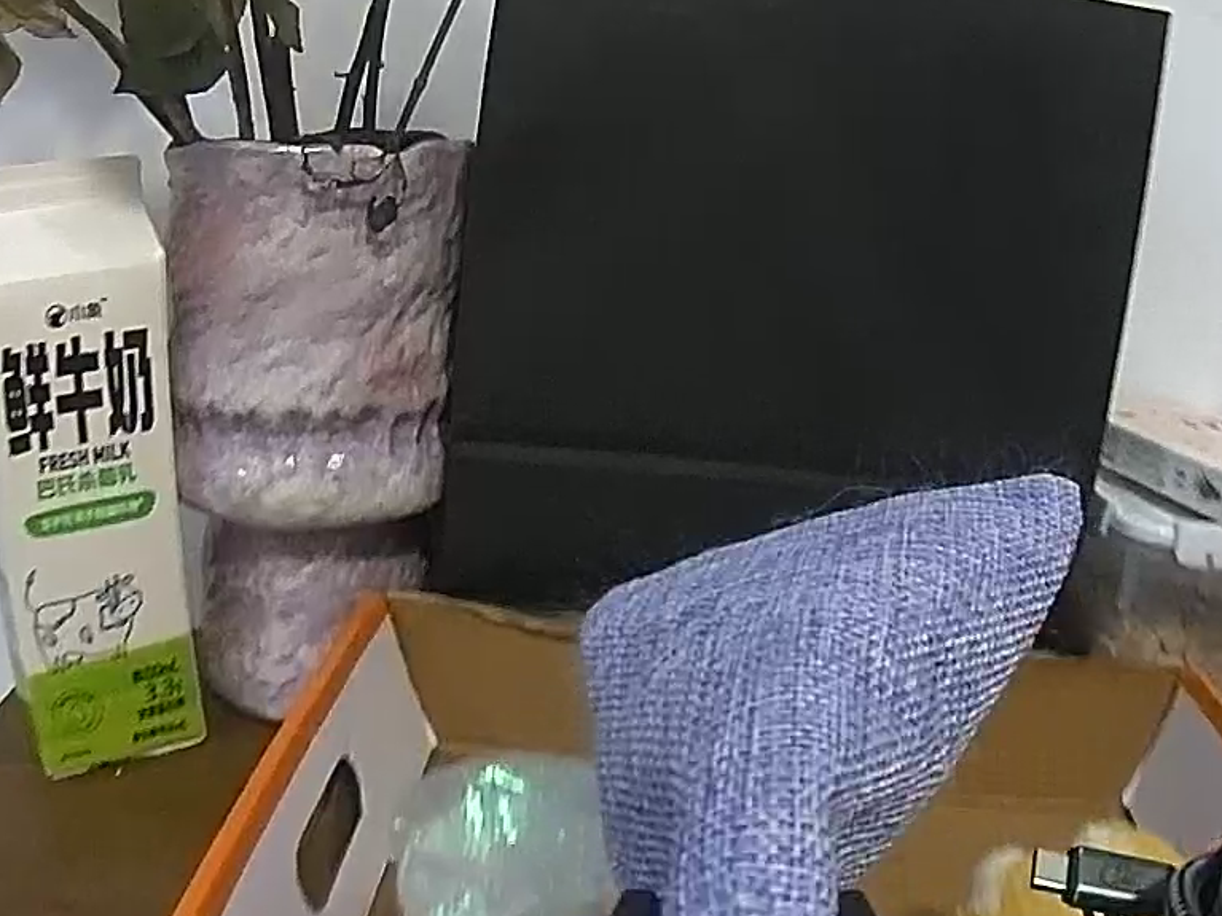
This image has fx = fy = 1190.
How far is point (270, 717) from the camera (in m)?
0.473
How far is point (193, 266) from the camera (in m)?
0.390
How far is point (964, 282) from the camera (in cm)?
42.3
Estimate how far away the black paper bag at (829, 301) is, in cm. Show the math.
Physical size ≈ 24.8 cm
Endpoints: (461, 255), (1122, 338)
Size in pixels = √((1122 - 461)² + (338 - 255)²) = 666 px
Depth = focal length · physical size / size in pixels = 1190 · 24.8 / 666 = 44.3 cm
